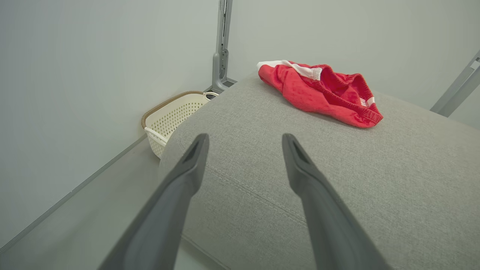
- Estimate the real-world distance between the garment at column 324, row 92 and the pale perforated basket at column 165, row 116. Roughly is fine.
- Best guess: 55 centimetres.
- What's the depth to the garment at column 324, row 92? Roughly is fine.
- 34 centimetres.
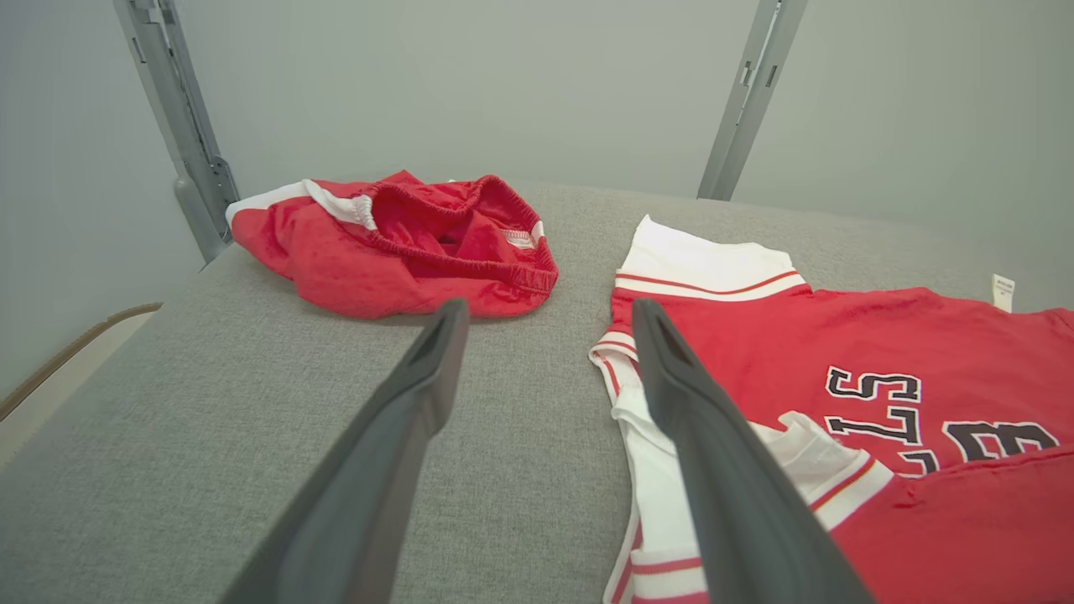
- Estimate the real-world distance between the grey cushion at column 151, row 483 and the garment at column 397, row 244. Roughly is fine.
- Best guess: 18 centimetres.
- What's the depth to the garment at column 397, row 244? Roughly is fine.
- 28 centimetres.
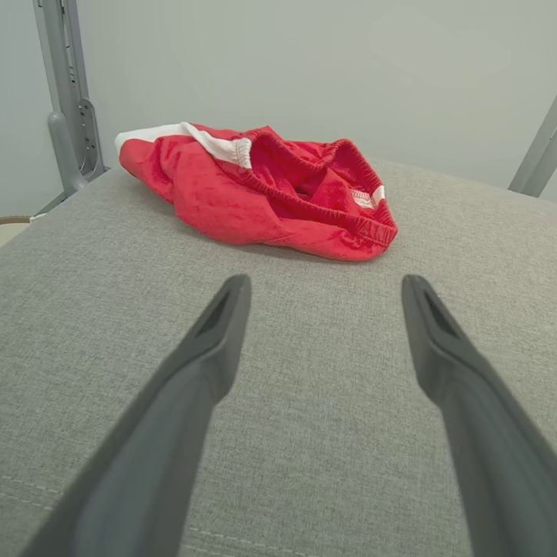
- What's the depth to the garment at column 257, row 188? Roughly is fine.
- 31 centimetres.
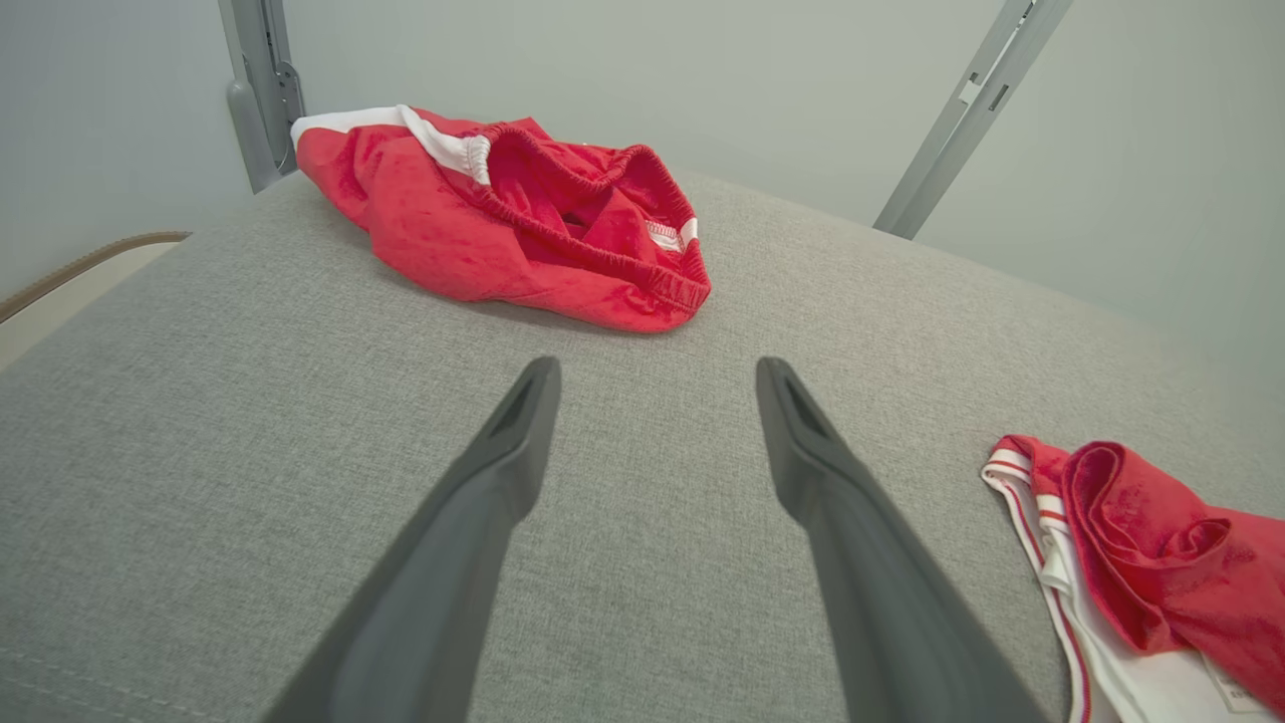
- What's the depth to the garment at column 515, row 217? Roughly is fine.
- 26 centimetres.
